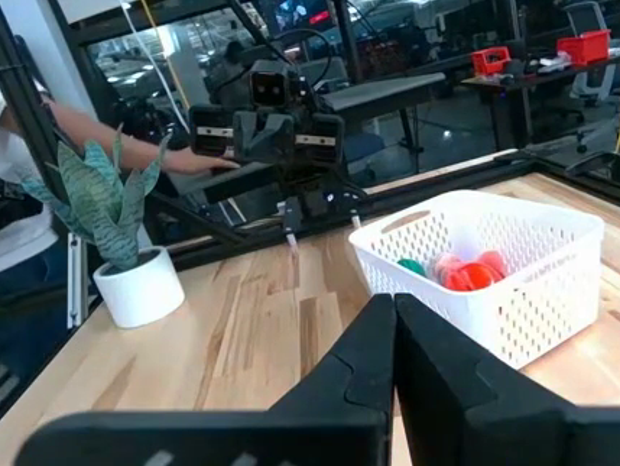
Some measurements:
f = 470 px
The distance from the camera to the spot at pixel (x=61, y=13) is 332.5 cm.
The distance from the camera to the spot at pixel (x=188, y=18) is 339.7 cm.
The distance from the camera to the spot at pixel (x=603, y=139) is 359.0 cm.
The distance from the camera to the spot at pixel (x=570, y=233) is 36.6 cm.
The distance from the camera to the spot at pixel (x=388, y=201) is 77.4 cm.
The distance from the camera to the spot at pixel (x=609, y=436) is 3.3 cm.
